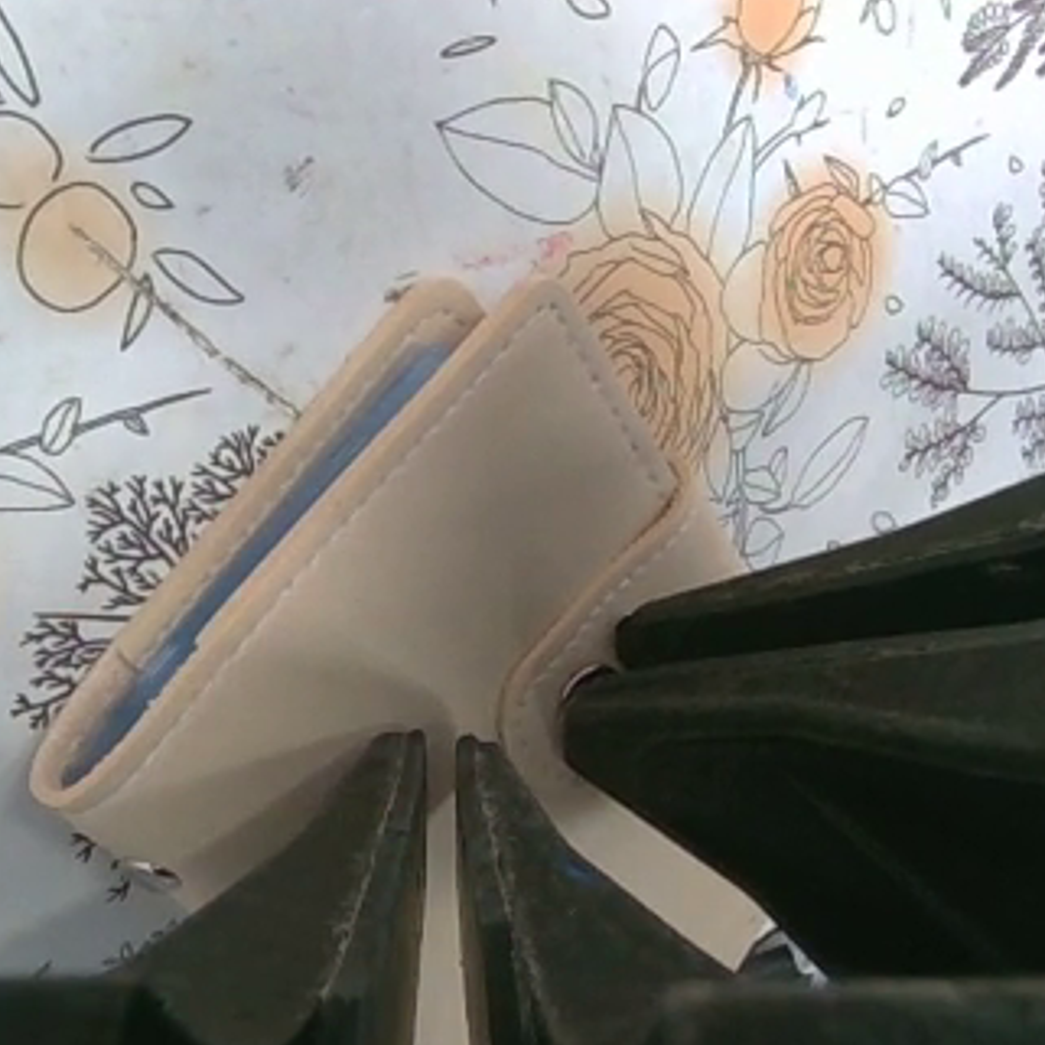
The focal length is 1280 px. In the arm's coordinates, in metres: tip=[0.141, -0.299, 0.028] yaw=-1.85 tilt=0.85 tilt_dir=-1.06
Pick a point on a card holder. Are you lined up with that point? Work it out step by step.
Card holder: pixel (434, 555)
Where the gripper would land if it went straight down: (432, 767)
Gap right in the image ~ 0.001 m
Gap up in the image ~ 0.025 m
Image right, in the arm's axes = (cos(yaw), sin(yaw)) = (cos(-1.85), sin(-1.85)) = (-0.276, -0.961)
Image up, in the arm's axes = (-sin(yaw), cos(yaw)) = (0.961, -0.276)
Move = gap right * image right + gap up * image up = 0.001 * (-0.276, -0.961) + 0.025 * (0.961, -0.276) = (0.024, -0.008) m
New position = tip + move = (0.141, -0.299) + (0.024, -0.008) = (0.165, -0.307) m
Length of the move = sqrt(0.024**2 + (-0.008)**2) = 0.025 m
Lined up (within 0.02 m)? 0.025 >= 0.02, so no
